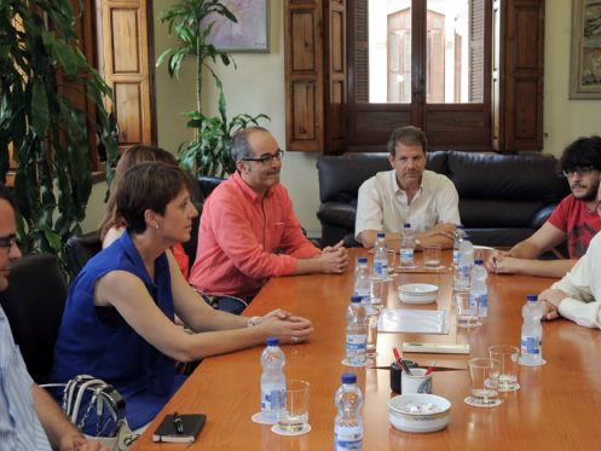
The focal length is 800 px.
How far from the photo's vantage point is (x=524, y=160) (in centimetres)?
610

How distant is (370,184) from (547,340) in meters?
2.04

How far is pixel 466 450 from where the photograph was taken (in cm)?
155

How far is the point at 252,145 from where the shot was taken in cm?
343

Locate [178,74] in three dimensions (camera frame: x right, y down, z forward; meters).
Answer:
(-1.12, -1.39, 7.35)

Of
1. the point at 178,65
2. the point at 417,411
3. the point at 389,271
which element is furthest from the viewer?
the point at 178,65

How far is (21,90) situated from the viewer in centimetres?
312

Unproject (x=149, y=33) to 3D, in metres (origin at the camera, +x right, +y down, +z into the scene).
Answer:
(-1.23, -1.56, 6.52)

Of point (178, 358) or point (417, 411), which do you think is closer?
point (417, 411)

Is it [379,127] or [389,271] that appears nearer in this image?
[389,271]

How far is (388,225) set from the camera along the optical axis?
4.22 m

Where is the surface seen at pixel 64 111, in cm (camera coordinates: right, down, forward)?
(-93, -45, 318)

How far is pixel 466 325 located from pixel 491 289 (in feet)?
1.88

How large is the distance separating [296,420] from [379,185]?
2692mm

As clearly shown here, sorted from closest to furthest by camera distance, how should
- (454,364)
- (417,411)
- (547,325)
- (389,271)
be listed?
1. (417,411)
2. (454,364)
3. (547,325)
4. (389,271)

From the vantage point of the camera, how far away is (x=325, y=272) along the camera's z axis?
3.32m

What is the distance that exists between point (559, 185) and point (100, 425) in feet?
15.3

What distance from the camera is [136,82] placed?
645cm

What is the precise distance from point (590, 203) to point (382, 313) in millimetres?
1309

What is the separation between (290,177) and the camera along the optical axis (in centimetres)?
752

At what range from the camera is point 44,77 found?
3118 millimetres

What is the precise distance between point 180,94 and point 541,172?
3.35 m

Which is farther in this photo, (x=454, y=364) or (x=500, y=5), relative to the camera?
(x=500, y=5)
